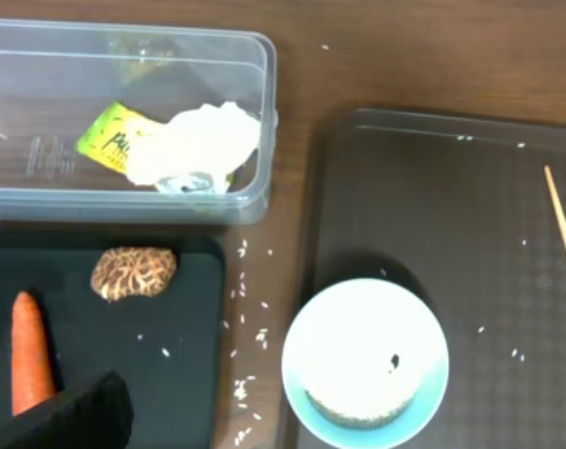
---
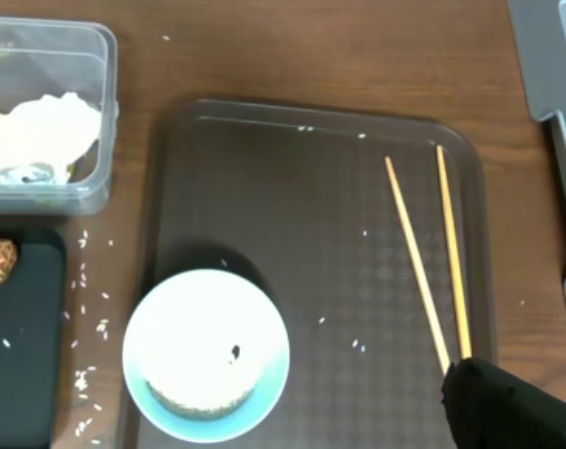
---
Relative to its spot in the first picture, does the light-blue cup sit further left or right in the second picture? left
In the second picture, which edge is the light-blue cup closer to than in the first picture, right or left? left
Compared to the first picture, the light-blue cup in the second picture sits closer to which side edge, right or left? left
